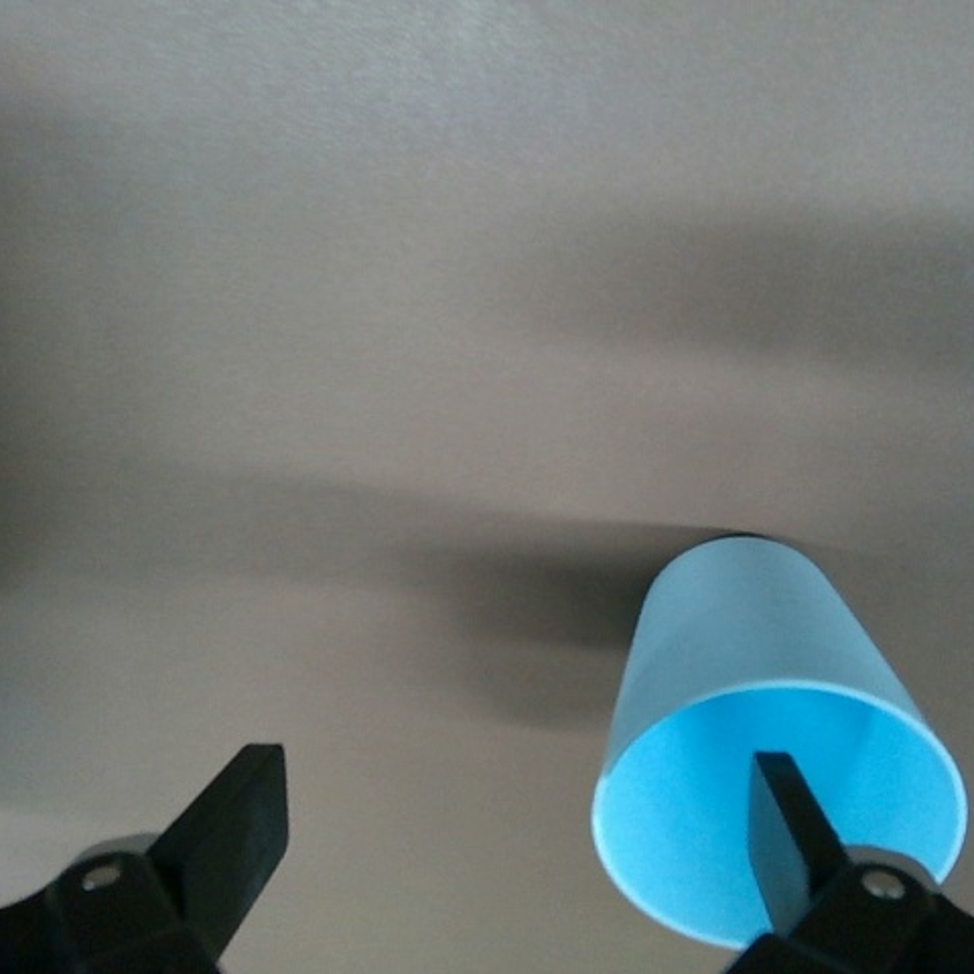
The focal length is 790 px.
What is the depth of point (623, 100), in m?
0.185
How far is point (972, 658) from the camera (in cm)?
24.0
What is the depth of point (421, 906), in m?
0.306
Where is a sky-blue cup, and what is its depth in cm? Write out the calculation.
Location: (753, 660)
Edge pixels: (601, 858), (885, 666)
Size in the image = √((885 - 601)² + (858 - 666)²) = 343 px
Real size ≈ 7.3 cm
Distance from the camera = focal length · real size / size in the image = 790 · 7.3 / 343 = 16.8 cm
